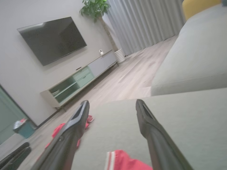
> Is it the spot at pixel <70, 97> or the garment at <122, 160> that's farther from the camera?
the spot at pixel <70, 97>
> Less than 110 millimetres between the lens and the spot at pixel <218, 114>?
nope
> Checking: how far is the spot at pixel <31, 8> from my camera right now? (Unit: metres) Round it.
2.29 metres
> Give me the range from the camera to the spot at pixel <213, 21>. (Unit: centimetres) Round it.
99 centimetres
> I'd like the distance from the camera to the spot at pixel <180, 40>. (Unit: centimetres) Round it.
98 centimetres
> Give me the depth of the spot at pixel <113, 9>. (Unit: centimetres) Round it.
377 centimetres
